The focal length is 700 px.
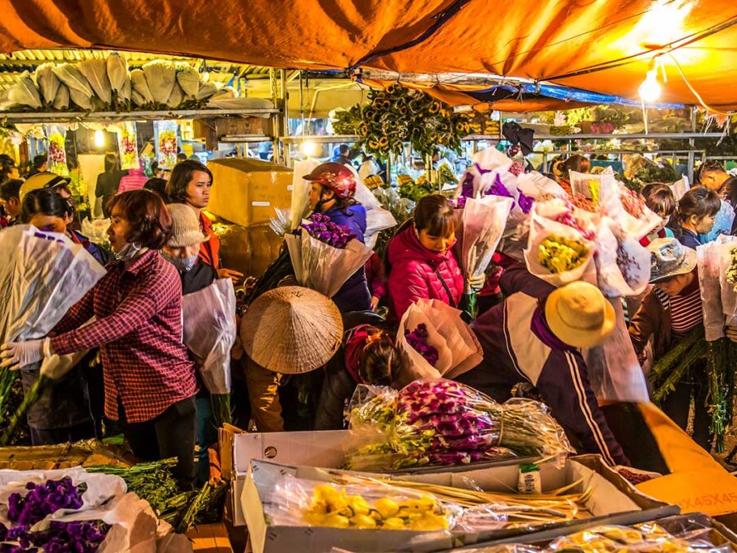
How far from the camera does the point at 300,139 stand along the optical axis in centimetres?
654

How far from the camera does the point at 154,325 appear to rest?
280cm

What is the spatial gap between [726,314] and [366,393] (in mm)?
2292

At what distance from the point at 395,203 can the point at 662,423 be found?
10.1ft

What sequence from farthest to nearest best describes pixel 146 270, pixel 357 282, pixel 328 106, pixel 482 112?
pixel 328 106 > pixel 482 112 > pixel 357 282 > pixel 146 270

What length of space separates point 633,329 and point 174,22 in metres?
2.87

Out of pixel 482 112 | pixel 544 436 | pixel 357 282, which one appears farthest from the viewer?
pixel 482 112

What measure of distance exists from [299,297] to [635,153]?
6.45m

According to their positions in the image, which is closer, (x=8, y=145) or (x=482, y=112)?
(x=482, y=112)

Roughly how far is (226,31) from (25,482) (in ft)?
5.72

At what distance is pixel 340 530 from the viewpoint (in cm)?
158

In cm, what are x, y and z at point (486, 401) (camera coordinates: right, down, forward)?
(37, 39, 215)

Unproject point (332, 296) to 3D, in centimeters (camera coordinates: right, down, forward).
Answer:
(-18, 10, 358)

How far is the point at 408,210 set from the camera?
5.09m

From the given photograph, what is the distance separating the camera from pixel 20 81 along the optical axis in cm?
601

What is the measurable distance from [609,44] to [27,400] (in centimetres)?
315

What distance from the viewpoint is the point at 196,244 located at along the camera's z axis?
327cm

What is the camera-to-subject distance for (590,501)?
1966 mm

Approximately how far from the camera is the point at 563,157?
26.1ft

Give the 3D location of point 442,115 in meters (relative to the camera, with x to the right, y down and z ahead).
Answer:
(0.54, -1.16, 5.00)

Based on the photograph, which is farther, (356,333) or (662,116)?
(662,116)

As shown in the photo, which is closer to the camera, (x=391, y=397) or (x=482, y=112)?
(x=391, y=397)

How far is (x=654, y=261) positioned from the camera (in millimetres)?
2552
